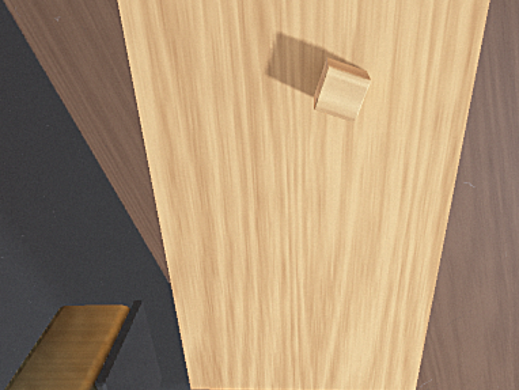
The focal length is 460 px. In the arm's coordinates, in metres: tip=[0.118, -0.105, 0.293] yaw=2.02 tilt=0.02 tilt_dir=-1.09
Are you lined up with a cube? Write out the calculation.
Cube: at (341, 90)
Spot straight below the gripper: (327, 81)
Gap right in the picture ≈ 0.009 m
Gap up in the picture ≈ -0.004 m
Picture right, in the arm's axes = (cos(yaw), sin(yaw)) = (cos(2.02), sin(2.02)) = (-0.434, 0.901)
Picture up, in the arm's axes = (-sin(yaw), cos(yaw)) = (-0.901, -0.434)
Move = gap right × picture right + gap up × picture up = 0.009 × (-0.434, 0.901) + (-0.004) × (-0.901, -0.434) = (0.000, 0.010) m
Goal = tip + move = (0.118, -0.105) + (0.000, 0.010) = (0.118, -0.095) m
Length of the move = √(0.000² + 0.010²) = 0.010 m
Lined up (within 0.02 m)? 0.010 < 0.02, so yes
